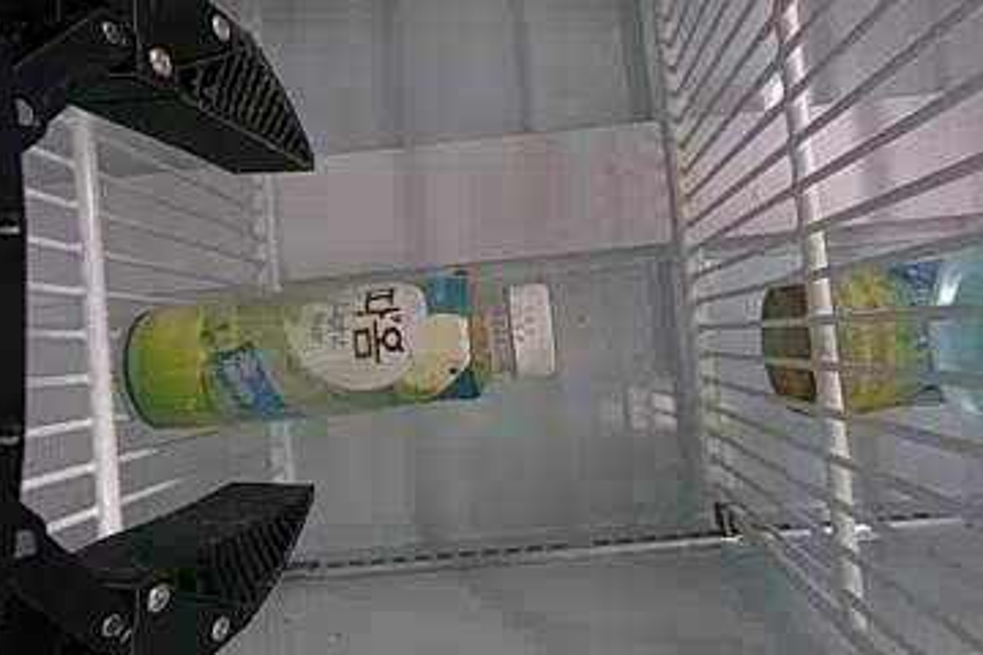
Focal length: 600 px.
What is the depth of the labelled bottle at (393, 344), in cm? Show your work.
True size ~ 17.9 cm
Edges: (122, 374), (554, 327)
Size in the image = sqrt((554 - 122)**2 + (374 - 327)**2) = 435 px
Distance from the camera = focal length * true size / size in the image = 600 * 17.9 / 435 = 24.7 cm
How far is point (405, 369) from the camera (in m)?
0.24
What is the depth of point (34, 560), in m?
0.09
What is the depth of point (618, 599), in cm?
29.9
